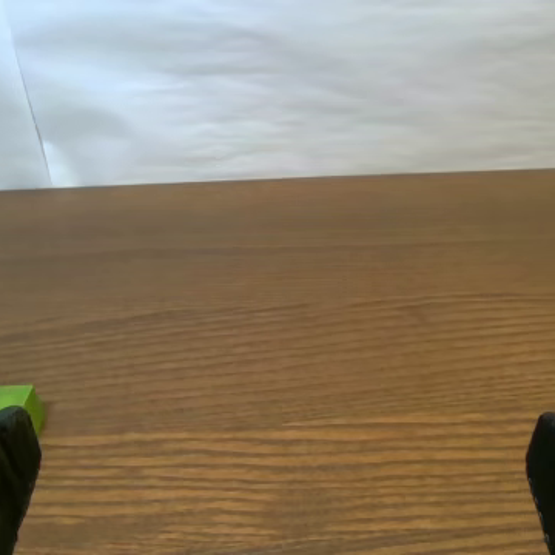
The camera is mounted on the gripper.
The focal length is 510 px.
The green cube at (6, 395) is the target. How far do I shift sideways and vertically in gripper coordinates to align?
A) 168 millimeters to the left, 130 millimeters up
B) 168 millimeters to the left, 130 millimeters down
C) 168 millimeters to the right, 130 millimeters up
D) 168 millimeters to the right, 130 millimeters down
B
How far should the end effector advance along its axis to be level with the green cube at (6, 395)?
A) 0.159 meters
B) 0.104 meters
A
